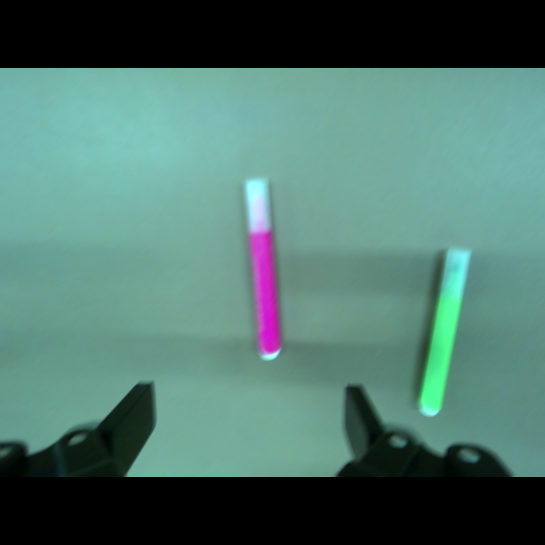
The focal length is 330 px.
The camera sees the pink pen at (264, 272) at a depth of 240 mm.
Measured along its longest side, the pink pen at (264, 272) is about 135 mm.
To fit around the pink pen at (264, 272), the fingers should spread 16 mm.
